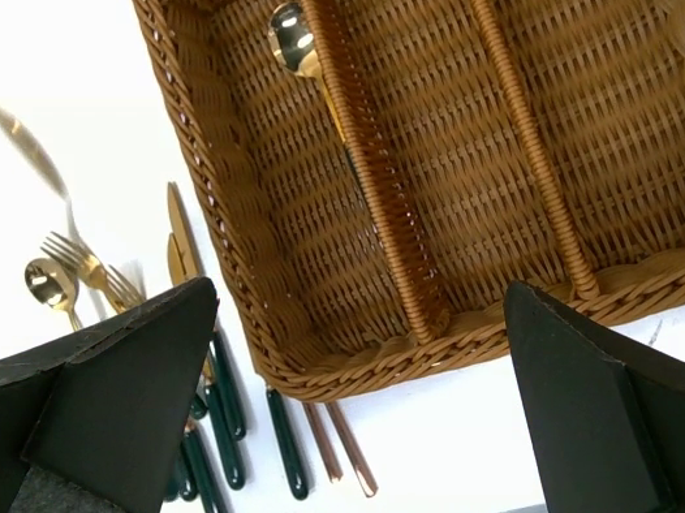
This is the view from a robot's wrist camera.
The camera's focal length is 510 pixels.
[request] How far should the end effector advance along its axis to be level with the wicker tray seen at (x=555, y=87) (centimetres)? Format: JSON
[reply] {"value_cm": 16.9}
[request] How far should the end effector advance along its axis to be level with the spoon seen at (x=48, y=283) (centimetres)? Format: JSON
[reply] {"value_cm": 14.1}
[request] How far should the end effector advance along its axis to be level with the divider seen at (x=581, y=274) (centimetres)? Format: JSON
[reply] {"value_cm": 5.9}
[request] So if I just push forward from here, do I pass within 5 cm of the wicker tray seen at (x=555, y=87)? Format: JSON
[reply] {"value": false}
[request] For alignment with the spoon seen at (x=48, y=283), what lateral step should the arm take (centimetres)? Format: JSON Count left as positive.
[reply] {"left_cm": 25.5}
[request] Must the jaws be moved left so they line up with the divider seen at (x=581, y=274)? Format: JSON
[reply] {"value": false}
